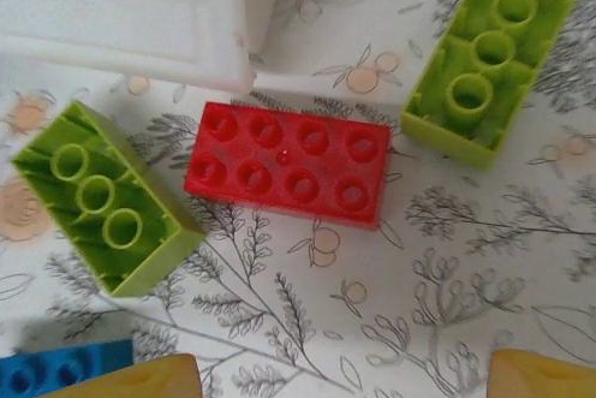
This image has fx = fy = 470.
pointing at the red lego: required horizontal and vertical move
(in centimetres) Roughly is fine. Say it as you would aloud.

two centimetres to the left, two centimetres up

